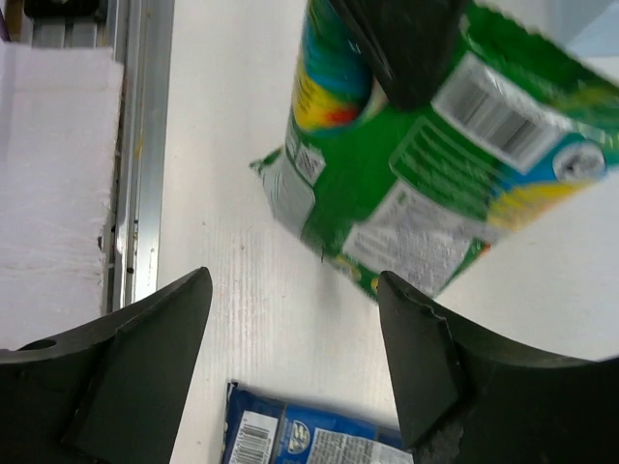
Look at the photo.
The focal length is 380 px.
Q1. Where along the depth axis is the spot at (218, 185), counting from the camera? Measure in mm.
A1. 308

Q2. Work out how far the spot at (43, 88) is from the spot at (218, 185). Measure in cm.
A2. 18

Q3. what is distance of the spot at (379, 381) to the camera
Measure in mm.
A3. 286

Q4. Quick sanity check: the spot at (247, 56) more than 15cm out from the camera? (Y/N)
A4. Y

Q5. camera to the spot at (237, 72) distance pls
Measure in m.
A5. 0.32

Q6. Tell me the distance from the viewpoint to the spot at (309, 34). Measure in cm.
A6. 12

